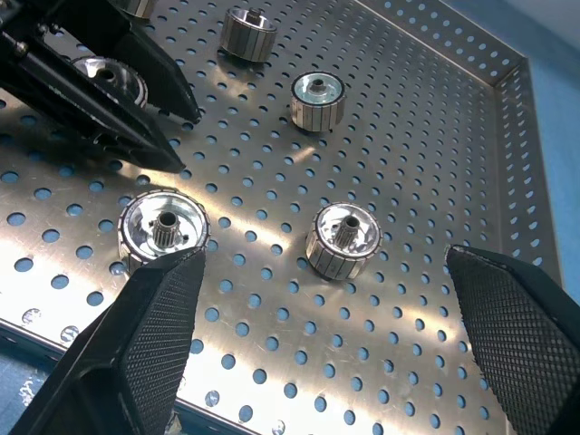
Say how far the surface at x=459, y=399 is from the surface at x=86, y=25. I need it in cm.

27.3 cm

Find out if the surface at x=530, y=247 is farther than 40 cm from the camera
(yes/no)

no

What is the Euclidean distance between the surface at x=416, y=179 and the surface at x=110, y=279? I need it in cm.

22.6 cm

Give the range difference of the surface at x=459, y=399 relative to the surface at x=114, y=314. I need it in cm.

13.0 cm

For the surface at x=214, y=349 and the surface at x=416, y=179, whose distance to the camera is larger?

the surface at x=416, y=179

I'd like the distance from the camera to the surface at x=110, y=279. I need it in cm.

15.8 cm

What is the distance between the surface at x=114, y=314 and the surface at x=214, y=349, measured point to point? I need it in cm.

10.3 cm

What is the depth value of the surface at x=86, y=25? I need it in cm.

17.2 cm

